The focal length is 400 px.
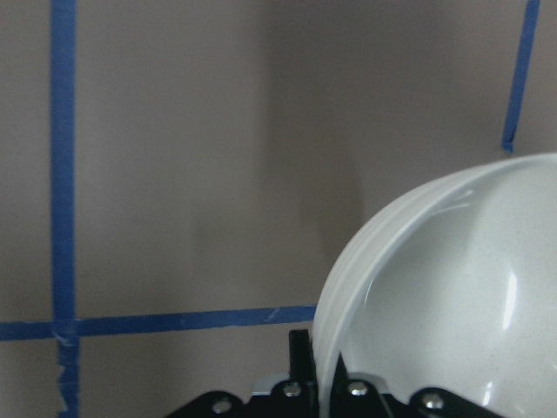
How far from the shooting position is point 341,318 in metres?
0.123

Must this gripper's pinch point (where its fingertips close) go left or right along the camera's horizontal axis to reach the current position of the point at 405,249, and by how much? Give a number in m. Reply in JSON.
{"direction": "right", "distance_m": 0.045}

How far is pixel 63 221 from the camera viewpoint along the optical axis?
0.184 metres

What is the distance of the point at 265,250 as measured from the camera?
21.3 centimetres

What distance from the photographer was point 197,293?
0.209 meters

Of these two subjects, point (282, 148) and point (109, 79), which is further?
point (282, 148)

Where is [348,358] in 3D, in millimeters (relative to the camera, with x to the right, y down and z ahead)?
(31, 70, 188)

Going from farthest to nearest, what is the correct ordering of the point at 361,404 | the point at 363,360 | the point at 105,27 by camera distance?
the point at 363,360, the point at 105,27, the point at 361,404

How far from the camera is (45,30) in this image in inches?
6.53

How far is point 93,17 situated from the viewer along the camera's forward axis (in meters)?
0.169

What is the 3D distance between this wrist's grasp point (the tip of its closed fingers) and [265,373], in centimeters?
8.1

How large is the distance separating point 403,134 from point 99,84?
0.499 ft

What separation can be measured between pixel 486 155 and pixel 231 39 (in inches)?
6.22

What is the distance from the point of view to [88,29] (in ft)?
0.557

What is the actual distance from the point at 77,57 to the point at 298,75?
0.324 ft

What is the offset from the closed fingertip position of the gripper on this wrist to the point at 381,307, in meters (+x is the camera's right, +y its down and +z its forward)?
(0.036, -0.010, 0.034)

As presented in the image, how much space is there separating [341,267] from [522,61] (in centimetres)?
17.6

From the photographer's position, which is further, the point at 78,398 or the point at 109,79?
the point at 78,398

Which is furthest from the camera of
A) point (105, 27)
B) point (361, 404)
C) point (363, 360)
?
point (363, 360)

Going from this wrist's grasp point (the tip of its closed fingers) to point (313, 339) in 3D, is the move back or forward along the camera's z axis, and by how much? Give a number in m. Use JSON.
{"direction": "back", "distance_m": 0.022}

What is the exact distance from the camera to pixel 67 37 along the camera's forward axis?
0.168 meters

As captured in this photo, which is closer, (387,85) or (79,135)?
(79,135)

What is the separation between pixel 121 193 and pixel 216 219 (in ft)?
0.151

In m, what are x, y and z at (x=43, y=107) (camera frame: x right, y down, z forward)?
(-0.103, -0.043, 0.172)

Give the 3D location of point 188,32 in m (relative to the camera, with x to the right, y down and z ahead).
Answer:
(-0.042, -0.079, 0.180)

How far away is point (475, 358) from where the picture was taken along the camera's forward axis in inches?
7.82

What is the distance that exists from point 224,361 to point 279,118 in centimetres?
13.4
